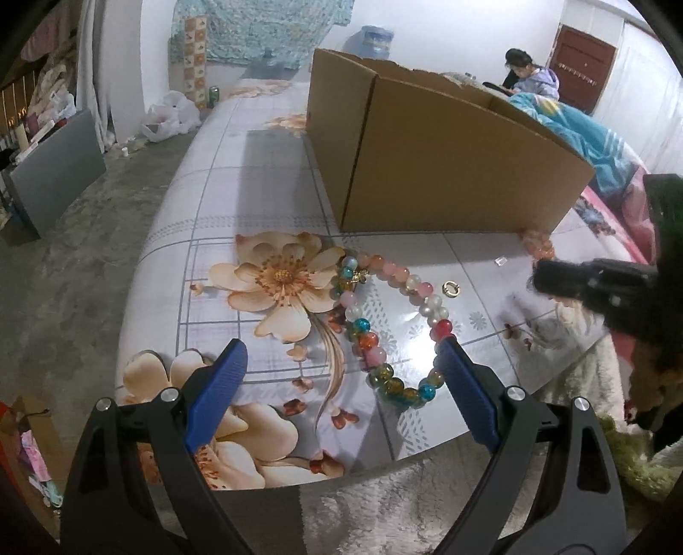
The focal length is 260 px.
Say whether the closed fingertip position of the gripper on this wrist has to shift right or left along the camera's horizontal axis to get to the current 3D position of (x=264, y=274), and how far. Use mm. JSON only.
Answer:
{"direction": "left", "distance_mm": 48}

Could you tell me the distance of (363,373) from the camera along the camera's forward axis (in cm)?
12.9

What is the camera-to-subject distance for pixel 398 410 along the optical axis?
0.119 metres

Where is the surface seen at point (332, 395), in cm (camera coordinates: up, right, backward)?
(-6.0, -0.6, -11.8)

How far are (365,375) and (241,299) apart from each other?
0.079 meters

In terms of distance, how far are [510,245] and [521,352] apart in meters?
0.122

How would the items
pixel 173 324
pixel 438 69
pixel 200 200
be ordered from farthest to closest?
pixel 438 69, pixel 200 200, pixel 173 324

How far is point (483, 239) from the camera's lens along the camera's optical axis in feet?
0.728

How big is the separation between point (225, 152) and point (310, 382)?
9.59 inches

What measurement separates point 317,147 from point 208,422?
25.3 centimetres

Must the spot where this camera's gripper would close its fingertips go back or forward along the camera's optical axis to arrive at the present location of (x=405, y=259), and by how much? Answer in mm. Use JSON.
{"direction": "forward", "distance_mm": 55}

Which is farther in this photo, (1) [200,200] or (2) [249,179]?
(2) [249,179]

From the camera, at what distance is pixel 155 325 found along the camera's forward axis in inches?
4.63

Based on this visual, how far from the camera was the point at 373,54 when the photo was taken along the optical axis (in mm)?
1445

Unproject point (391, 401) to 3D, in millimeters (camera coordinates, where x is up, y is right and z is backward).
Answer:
(-66, 24, -121)

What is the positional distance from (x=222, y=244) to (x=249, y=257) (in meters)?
0.023

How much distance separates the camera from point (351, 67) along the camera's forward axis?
0.129 m

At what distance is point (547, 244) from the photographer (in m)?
0.240

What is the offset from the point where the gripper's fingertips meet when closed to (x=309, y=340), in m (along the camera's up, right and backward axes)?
(-0.001, -0.018, -0.004)

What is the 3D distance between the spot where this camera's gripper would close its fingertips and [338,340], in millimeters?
9

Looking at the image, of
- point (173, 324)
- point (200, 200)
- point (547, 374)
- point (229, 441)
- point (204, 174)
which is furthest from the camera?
point (204, 174)

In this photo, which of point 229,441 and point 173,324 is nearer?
point 229,441

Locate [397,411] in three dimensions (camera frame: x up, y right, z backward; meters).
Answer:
(-0.071, 0.027, -0.118)

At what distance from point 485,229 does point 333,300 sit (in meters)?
0.170

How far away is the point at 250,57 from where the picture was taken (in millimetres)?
1379

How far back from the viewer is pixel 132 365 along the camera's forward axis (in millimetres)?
102

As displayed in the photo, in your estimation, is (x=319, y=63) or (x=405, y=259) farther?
(x=319, y=63)
